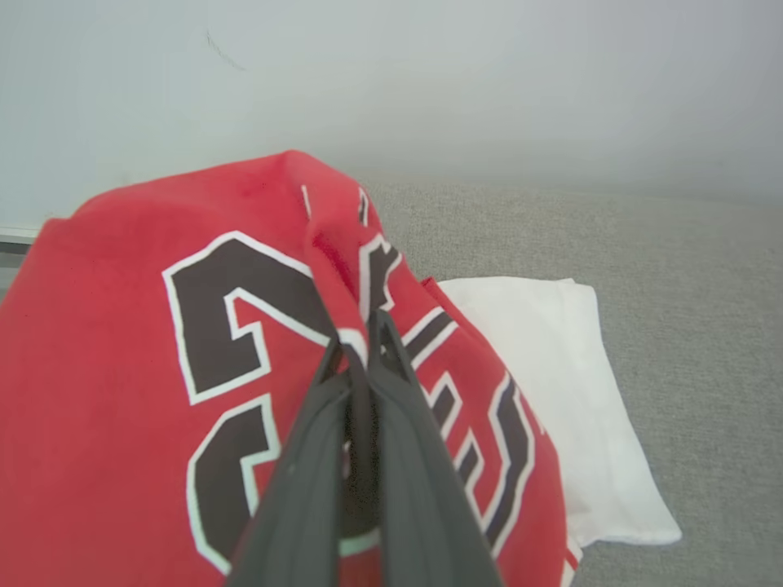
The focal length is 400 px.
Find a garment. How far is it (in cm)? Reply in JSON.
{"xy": [533, 315], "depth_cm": 20.2}
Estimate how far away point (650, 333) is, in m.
0.196
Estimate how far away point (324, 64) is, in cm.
33.1
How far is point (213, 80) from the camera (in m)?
0.351
